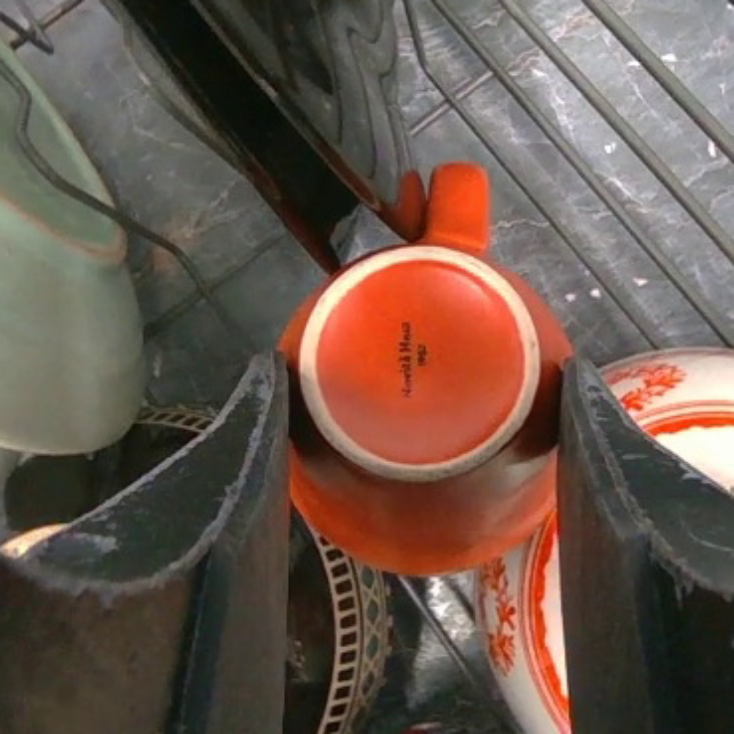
**What gripper opening do I need for the orange cup seen at (422,343)?
a. 78 millimetres b. 42 millimetres**
b

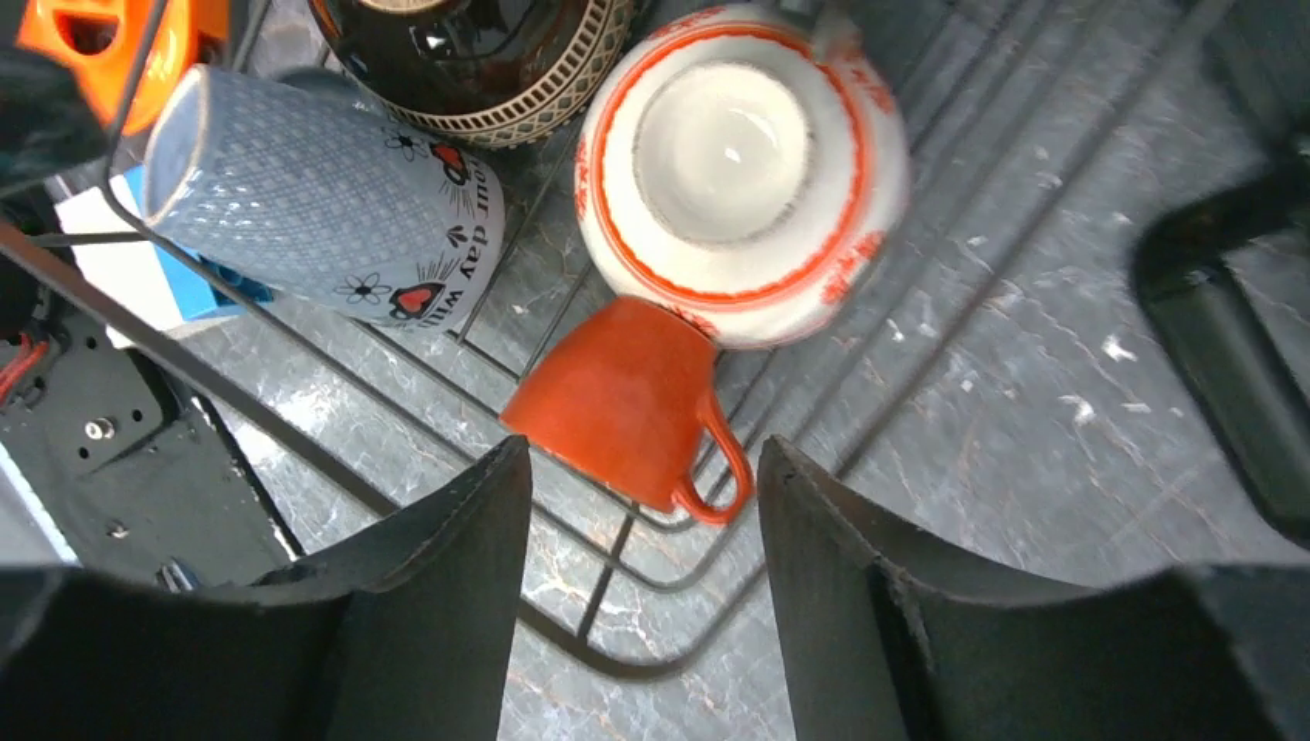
**What gripper opening do I need for the grey-blue mug seen at (320,196)?
a. 111 millimetres b. 58 millimetres**
b

